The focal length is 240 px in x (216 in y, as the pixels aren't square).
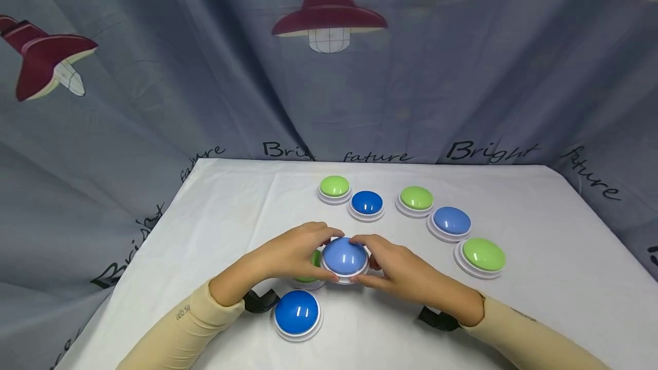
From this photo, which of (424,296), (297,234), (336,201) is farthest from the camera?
(336,201)

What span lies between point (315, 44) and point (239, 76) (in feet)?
0.57

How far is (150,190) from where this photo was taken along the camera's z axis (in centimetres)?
56.3

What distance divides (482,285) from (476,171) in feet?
1.14

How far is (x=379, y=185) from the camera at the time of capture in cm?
64.0

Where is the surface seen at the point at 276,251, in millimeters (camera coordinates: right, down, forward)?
(-66, 107, 355)

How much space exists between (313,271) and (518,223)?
0.46m

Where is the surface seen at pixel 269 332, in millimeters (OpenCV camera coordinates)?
(-87, 274, 408)

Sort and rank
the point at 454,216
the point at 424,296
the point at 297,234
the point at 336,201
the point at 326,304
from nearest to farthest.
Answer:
1. the point at 424,296
2. the point at 297,234
3. the point at 326,304
4. the point at 454,216
5. the point at 336,201

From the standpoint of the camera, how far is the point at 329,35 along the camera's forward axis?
17.67 inches

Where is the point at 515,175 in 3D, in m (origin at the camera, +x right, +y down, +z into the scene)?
(0.502, -0.026, 0.632)

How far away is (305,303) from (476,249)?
13.37 inches

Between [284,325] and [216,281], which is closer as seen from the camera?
[216,281]

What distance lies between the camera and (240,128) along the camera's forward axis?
2.100 feet

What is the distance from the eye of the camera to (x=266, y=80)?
51.6 centimetres

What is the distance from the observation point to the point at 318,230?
1.274 ft

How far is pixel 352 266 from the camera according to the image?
1.329 ft

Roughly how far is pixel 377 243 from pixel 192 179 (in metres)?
0.56

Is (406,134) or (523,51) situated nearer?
(523,51)

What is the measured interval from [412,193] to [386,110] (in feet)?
0.74

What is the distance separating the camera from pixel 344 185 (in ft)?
2.02

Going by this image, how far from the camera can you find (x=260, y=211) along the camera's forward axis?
1.968ft
